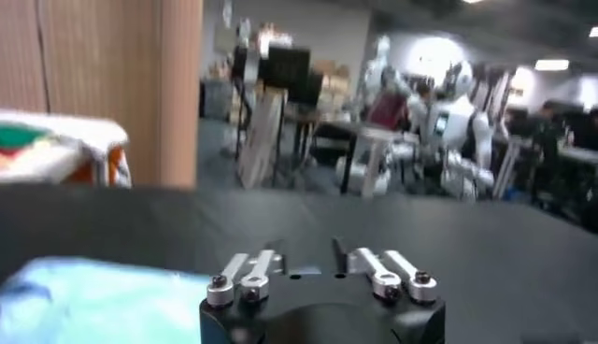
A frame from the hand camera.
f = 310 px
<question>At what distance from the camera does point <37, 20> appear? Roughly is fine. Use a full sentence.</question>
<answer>Measured from the camera, point <37, 20> is 1.3 m away.</answer>
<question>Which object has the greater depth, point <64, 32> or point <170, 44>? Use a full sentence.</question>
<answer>For point <64, 32> versus point <170, 44>, the deeper object is point <170, 44>.</answer>
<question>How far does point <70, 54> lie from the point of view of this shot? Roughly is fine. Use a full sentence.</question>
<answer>The camera sees point <70, 54> at a depth of 1.4 m.</answer>
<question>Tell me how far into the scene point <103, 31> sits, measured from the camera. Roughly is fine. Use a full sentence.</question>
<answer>The distance between the lens and point <103, 31> is 1.4 m.</answer>
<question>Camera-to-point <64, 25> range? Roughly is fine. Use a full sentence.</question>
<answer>The camera is separated from point <64, 25> by 1.4 m.</answer>
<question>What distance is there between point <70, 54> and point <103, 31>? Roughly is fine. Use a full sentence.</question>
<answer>The vector from point <70, 54> to point <103, 31> has a length of 0.2 m.</answer>
